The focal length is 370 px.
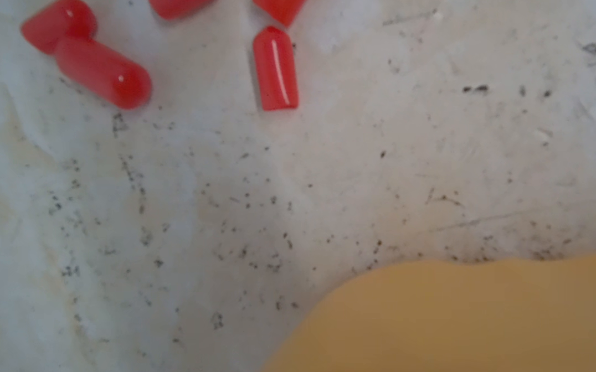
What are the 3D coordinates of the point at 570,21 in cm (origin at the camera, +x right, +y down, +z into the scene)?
(5.7, -3.2, 7.1)

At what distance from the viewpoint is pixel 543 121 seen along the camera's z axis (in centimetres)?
7.5

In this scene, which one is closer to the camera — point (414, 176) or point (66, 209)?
point (414, 176)

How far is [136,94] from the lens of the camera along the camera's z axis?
98 millimetres

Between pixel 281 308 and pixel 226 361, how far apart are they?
2.4cm

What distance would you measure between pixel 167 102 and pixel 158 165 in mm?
17

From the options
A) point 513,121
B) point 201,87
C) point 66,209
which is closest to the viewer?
point 513,121

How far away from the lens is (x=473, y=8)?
0.076m

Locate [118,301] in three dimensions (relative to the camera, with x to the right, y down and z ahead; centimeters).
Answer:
(-5.3, 3.2, 11.9)

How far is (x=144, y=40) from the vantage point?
0.100m

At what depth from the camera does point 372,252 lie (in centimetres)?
9.2

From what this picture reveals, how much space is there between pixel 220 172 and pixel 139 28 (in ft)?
0.135

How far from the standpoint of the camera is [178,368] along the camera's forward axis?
0.382 feet

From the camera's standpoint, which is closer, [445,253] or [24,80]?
[445,253]

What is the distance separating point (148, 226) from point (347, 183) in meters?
0.059

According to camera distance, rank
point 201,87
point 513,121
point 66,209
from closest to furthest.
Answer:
1. point 513,121
2. point 201,87
3. point 66,209

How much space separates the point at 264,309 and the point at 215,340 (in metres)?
0.018

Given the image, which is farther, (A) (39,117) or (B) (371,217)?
(A) (39,117)

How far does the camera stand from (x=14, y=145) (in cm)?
12.0

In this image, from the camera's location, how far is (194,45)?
0.096m

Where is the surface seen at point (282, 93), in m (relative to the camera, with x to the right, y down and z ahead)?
(-0.003, -0.020, 0.087)

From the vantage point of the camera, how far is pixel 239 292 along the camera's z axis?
10.6 cm

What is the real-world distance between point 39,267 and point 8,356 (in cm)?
3.4
